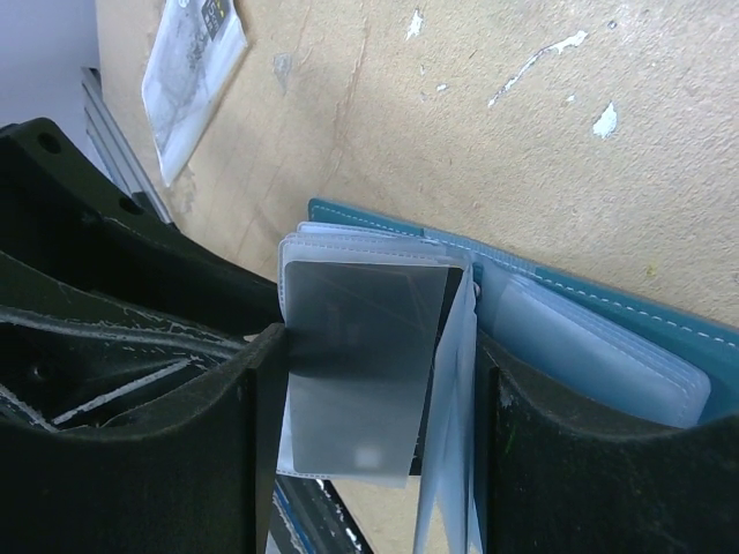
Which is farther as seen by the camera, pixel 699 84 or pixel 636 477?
pixel 699 84

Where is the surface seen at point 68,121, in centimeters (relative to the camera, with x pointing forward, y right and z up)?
(53.3, -36.7, 19.2)

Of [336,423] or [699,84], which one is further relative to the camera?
[336,423]

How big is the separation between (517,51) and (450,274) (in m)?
0.062

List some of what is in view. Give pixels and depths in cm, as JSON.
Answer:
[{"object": "teal cover", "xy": [612, 317], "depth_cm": 11.5}, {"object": "white packet", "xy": [198, 69], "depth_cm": 26.2}, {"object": "dark grey credit card", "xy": [359, 359], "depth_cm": 14.1}]

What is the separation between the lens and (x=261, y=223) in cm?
25.6

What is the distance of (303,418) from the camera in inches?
5.94

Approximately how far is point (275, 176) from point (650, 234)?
17.8cm

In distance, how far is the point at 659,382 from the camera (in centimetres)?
10.1

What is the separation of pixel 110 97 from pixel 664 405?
21.21 inches

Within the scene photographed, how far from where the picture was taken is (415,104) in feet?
0.495

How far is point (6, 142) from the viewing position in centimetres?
14.7

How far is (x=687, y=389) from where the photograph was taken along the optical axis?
98 mm

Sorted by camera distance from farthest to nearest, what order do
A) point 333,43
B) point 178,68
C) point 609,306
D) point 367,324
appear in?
point 178,68 > point 333,43 > point 367,324 > point 609,306

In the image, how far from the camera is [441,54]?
138 mm

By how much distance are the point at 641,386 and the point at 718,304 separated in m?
0.024

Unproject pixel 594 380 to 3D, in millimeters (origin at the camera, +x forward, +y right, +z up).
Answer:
(114, 55, -25)

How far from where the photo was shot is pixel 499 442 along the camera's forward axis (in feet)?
0.311
